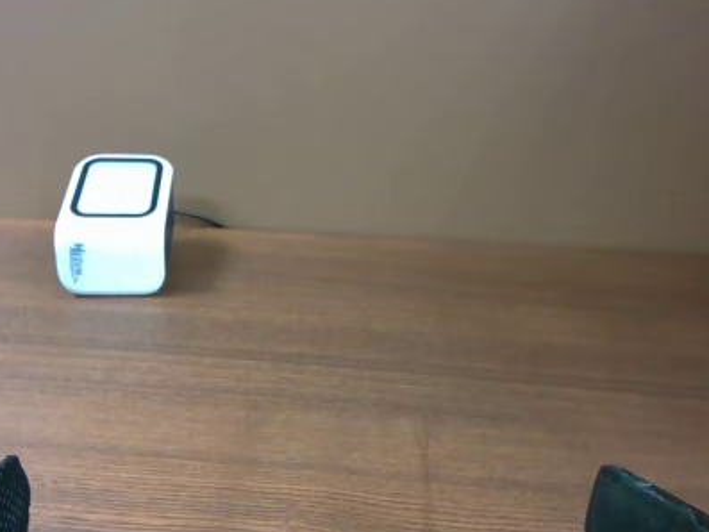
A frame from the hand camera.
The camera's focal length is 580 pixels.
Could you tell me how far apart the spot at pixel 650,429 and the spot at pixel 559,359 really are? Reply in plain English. The 3D distance between the spot at pixel 650,429 and the spot at pixel 559,359 comes to 0.081m.
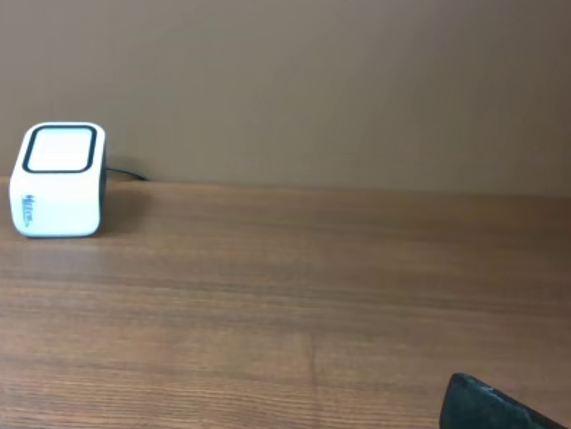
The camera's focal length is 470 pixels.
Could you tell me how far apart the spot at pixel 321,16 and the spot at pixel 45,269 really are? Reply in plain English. The 3D distance between the spot at pixel 321,16 and the spot at pixel 45,269 comes to 0.405m.
